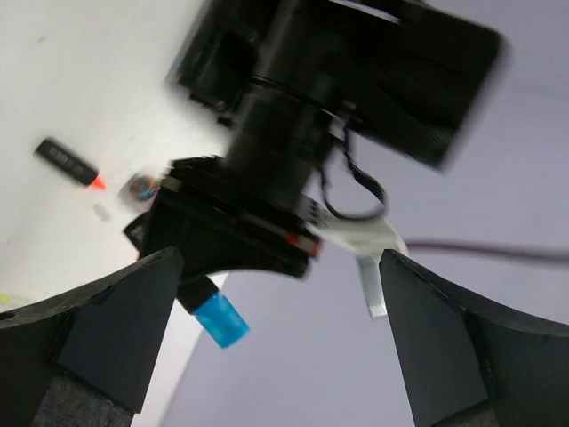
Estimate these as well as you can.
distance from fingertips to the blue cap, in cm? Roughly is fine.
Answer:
11
